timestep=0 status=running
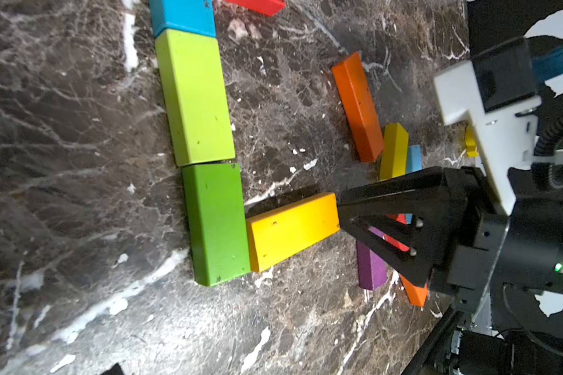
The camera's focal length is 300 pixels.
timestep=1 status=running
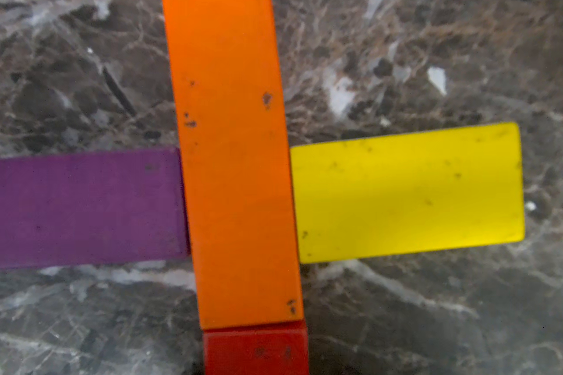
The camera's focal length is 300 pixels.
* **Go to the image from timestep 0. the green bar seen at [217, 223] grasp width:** 1.3 inches
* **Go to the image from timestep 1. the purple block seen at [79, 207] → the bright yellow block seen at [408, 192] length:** 3.5 inches
